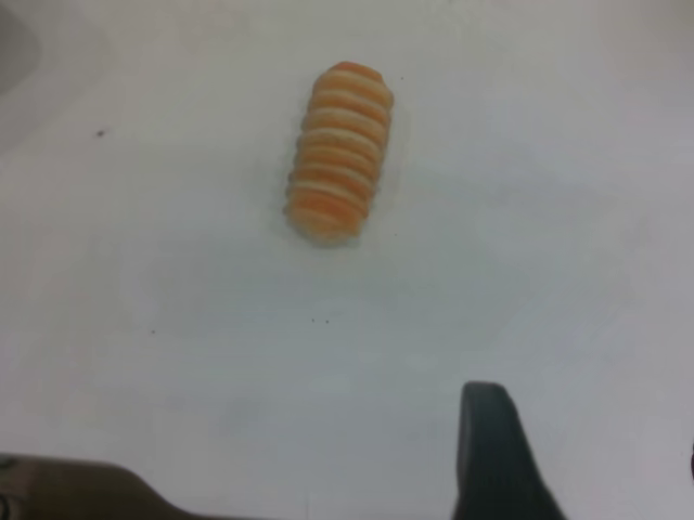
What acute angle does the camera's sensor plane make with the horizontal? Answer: Approx. 26 deg
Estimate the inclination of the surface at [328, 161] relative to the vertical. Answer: Approx. 86 deg
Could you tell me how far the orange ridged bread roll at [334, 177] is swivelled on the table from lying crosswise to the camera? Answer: Approx. 78 deg
